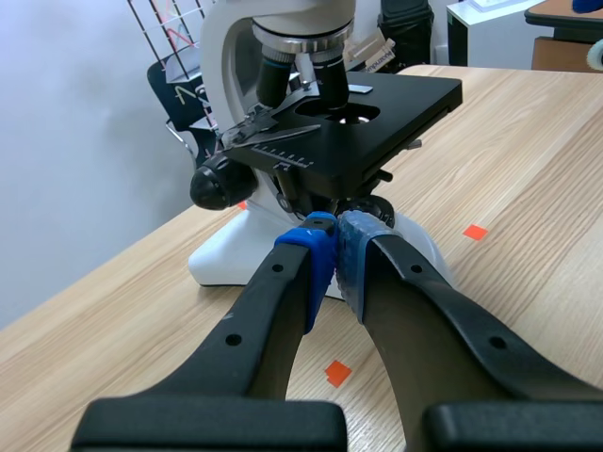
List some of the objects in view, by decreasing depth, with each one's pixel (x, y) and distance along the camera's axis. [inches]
1. orange square sticker: [477, 233], 15.7 in
2. orange square sticker: [336, 372], 12.6 in
3. white microscope: [314, 134], 10.1 in

